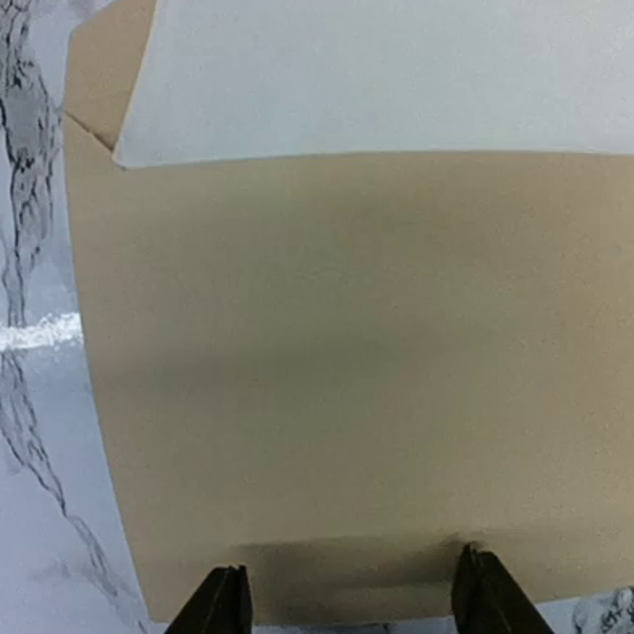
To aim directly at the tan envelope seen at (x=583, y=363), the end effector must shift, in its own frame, up.
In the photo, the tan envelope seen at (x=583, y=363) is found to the right of the gripper.
